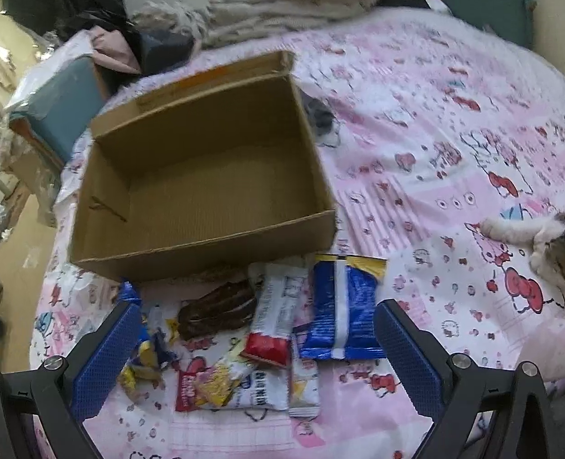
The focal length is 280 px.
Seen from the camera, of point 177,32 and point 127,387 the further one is point 177,32.
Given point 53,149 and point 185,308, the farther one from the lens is point 53,149.
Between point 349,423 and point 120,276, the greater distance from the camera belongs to point 120,276.
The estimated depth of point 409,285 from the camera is 26 centimetres.
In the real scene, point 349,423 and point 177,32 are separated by 133 centimetres, point to point.
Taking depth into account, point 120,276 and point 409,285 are 33 centimetres apart.
